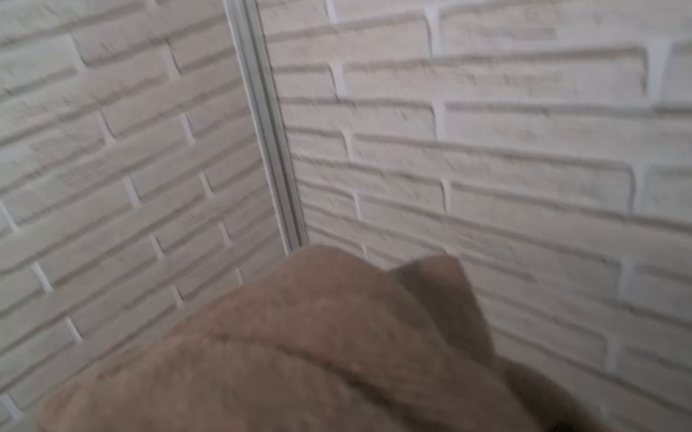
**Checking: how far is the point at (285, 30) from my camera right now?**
~53.7 centimeters

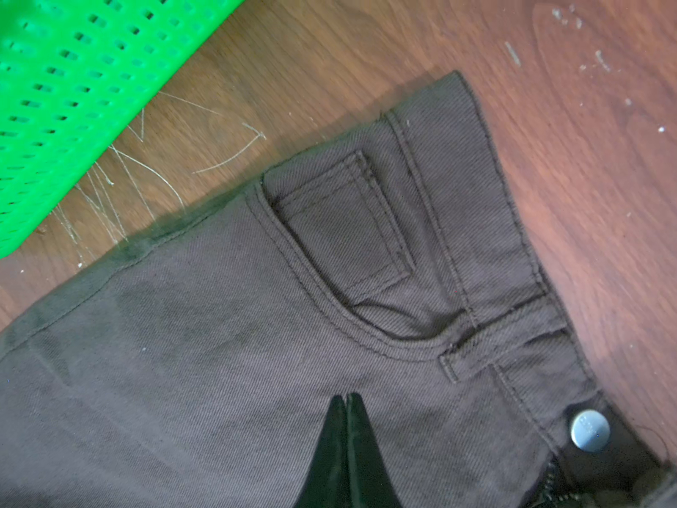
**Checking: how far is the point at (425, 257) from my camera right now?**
~12.9 centimeters

